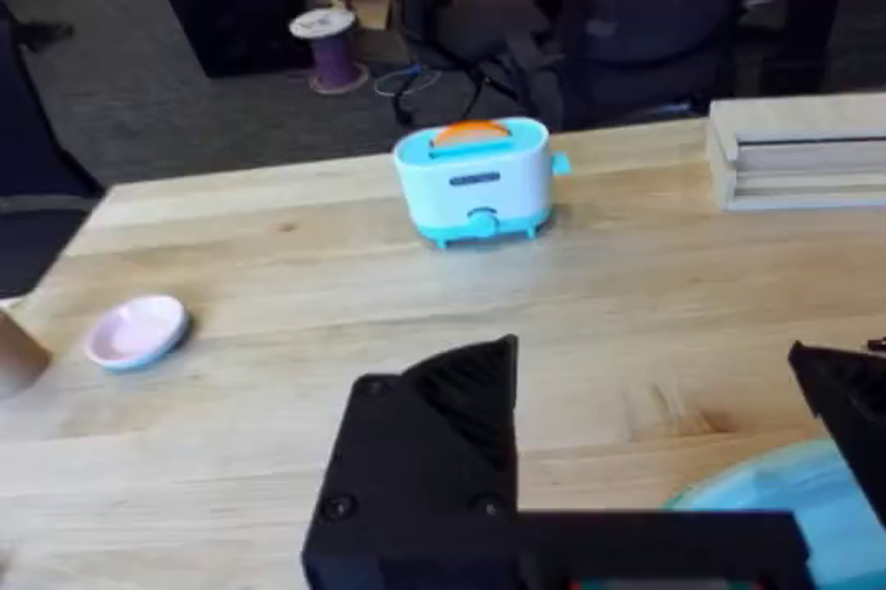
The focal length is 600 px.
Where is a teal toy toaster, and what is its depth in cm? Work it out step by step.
Location: (477, 165)
Edge pixels: (476, 122), (489, 237)
Apparent size = √((489 − 476)² + (237 − 122)²) = 116 px
Actual size ≈ 10.5 cm
Distance = focal length × actual size / apparent size = 600 × 10.5 / 116 = 54.3 cm
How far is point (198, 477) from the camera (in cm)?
42.2
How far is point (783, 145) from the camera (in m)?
0.54
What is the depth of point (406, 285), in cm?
53.6
